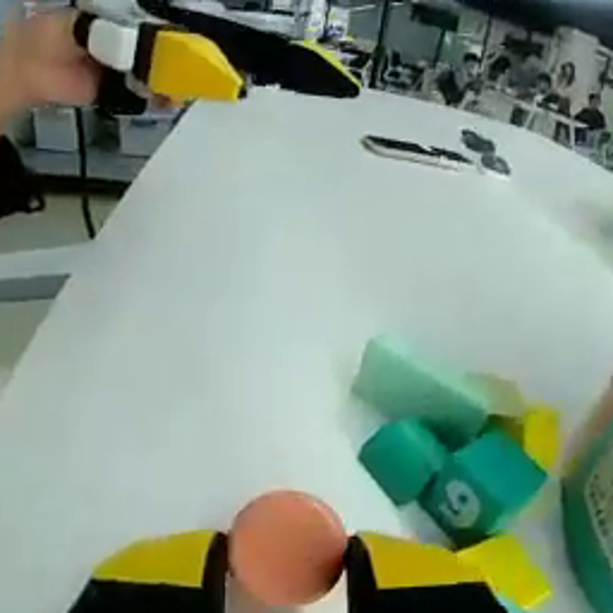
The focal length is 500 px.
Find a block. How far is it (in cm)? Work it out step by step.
Pixel: (405, 456)
Edge pixels: (378, 483), (429, 432)
Apparent size = √((429 − 378)² + (483 − 432)²) = 72 px
Actual size ≈ 2.7 cm
Depth = focal length × actual size / apparent size = 500 × 2.7 / 72 = 18.8 cm
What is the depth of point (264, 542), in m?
0.111
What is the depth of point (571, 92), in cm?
481.2
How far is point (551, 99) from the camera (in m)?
5.024
